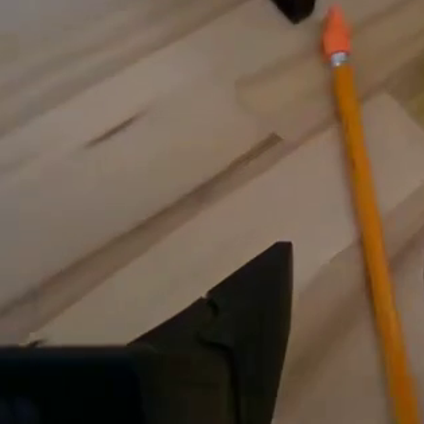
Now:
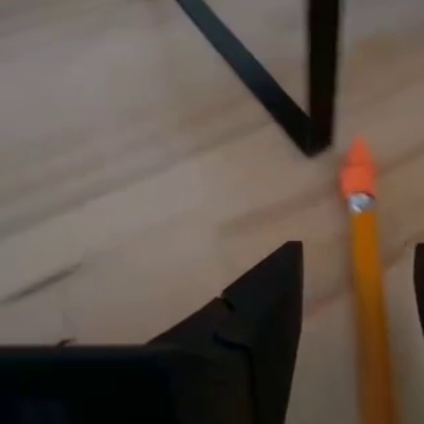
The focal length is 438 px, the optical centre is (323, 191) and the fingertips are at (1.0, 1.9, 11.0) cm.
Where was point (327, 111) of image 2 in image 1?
out of view
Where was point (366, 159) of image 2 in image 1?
[341, 23]
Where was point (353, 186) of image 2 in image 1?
[333, 45]
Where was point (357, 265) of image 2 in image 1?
[340, 106]
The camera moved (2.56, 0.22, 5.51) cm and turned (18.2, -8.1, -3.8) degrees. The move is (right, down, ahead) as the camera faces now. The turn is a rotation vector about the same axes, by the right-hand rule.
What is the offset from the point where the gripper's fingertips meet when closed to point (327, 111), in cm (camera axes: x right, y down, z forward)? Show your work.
In image 1: out of view, so can't triangulate
Estimated depth ≈ 15.3 cm
Right of the camera = (x − centre x) × depth / focal length = (327 − 323) × 15.3 / 438 = 0.1 cm
Down from the camera = (y − centre y) × depth / focal length = (111 − 191) × 15.3 / 438 = -2.8 cm
From the fingertips = (right, down, depth) − fingertips = (0.1, -2.8, 15.3) − (1.0, 1.9, 11.0) = (-0.9, -4.7, 4.3) cm
Would the fingertips close on that exact spot? no
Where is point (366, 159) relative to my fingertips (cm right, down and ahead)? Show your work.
In image 1: (341, 23)
Lens distortion: small
With the camera's turn undone = (341, 23) rotated by (-18.2, 8.1, 3.8) degrees = (407, 172)
Parallax in x = 407 − 366 = 41 px
Pixels from centre = 407 − 323 = 84 px
Depth = (focal length × move right − pixels from centre × move ahead) / parallax = (438 × 2.56 − 84 × 5.51) / 41 = (1121.28 − 462.84) / 41 = 658.44 / 41 = 16.1 cm
Right of the camera = (x − centre x) × depth / focal length = (366 − 323) × 16.1 / 438 = 1.6 cm
Down from the camera = (y − centre y) × depth / focal length = (159 − 191) × 16.1 / 438 = -1.2 cm
From the fingertips = (right, down, depth) − fingertips = (1.6, -1.2, 16.1) − (1.0, 1.9, 11.0) = (0.6, -3.1, 5.1) cm
Would the fingertips close on that exact spot? no
